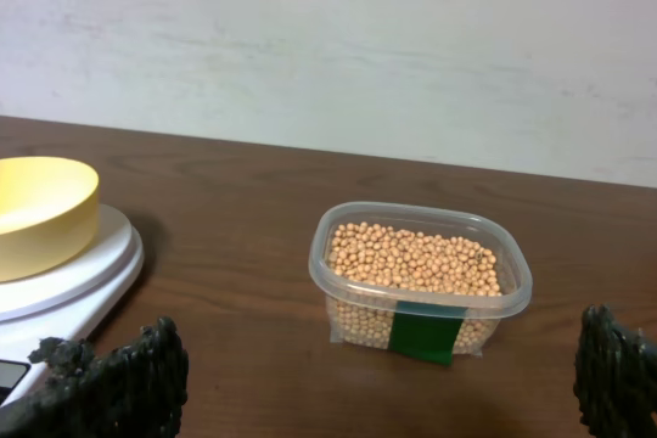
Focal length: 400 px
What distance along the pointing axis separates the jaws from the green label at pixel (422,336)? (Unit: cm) Counting only the direction the gripper points, the green label at pixel (422,336) is ahead of the jaw tips by 15 cm.
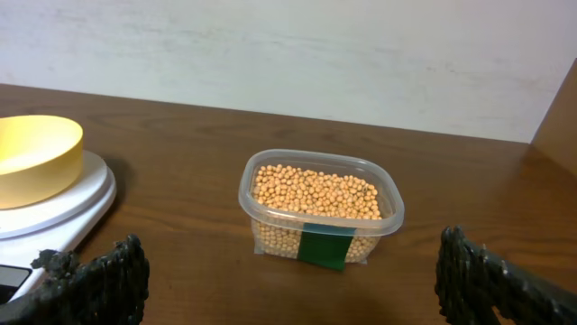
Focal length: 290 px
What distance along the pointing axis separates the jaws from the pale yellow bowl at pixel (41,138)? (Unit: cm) Counting only the direction the gripper points, the pale yellow bowl at pixel (41,138) is ahead of the jaw tips by 23 cm.
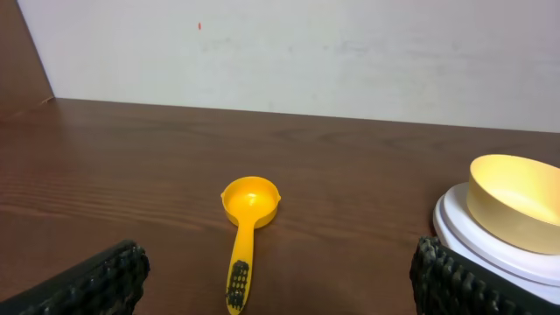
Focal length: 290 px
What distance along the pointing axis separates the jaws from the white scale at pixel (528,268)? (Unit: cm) Counting only the direction the gripper points, the white scale at pixel (528,268) is ahead of the jaw tips by 11 cm.
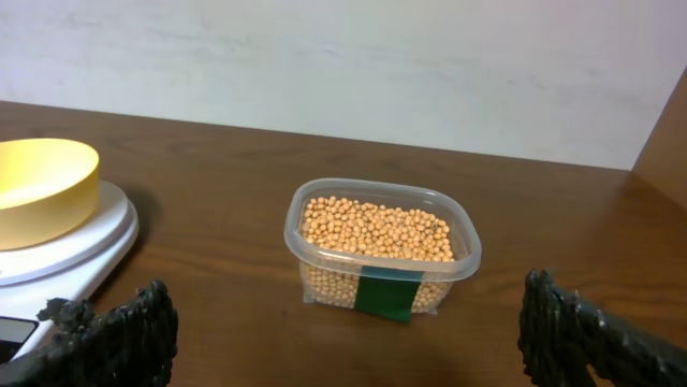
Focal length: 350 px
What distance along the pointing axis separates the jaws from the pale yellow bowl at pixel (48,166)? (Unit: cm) Counting only the direction the gripper points, the pale yellow bowl at pixel (48,166) is ahead of the jaw tips by 23 cm.
